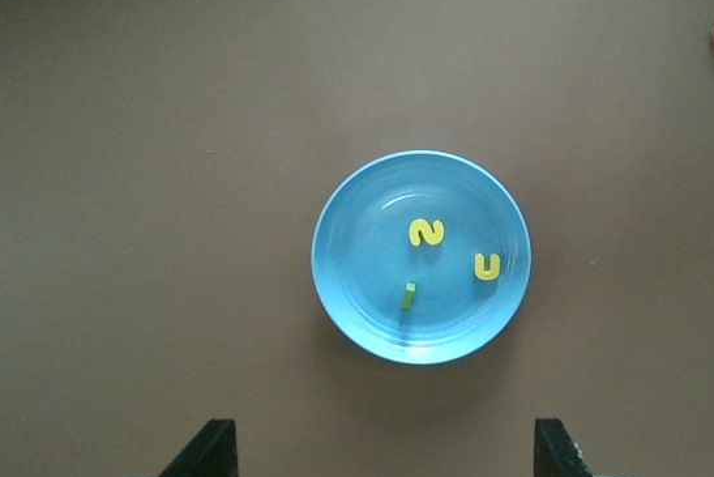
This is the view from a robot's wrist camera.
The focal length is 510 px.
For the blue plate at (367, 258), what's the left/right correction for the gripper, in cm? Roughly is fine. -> 4 cm left
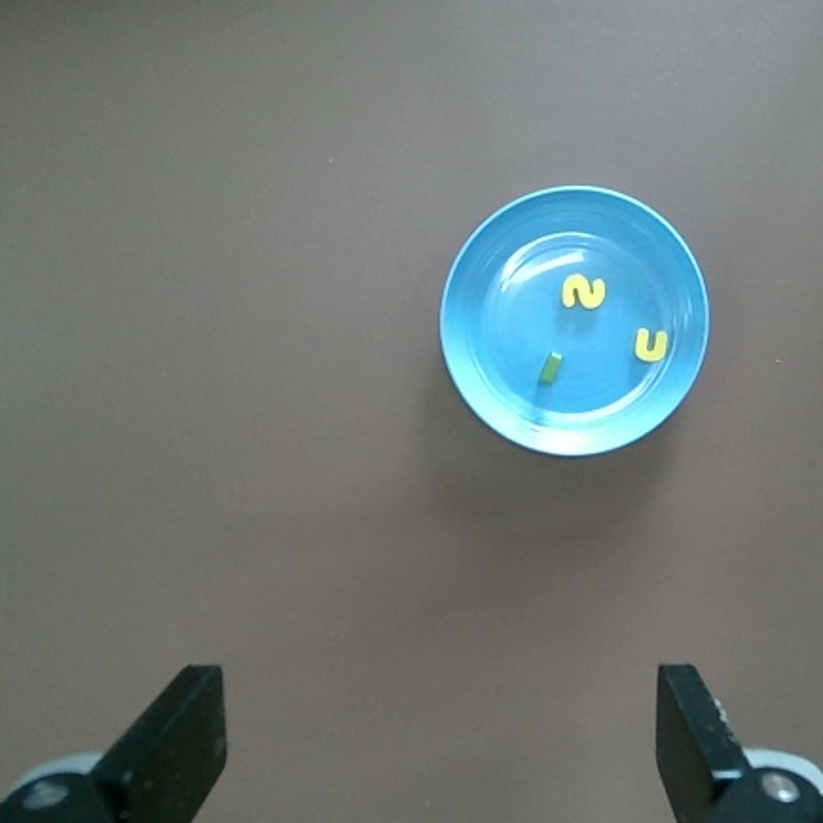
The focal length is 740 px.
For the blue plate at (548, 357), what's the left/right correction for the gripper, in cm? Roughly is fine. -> 5 cm right
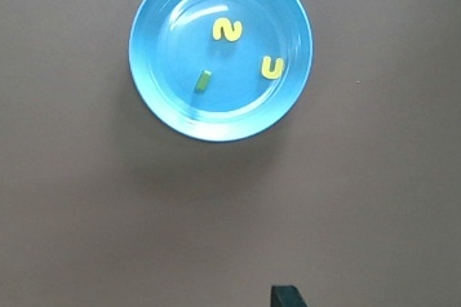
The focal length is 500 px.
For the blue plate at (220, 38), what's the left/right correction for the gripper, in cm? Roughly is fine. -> 8 cm right
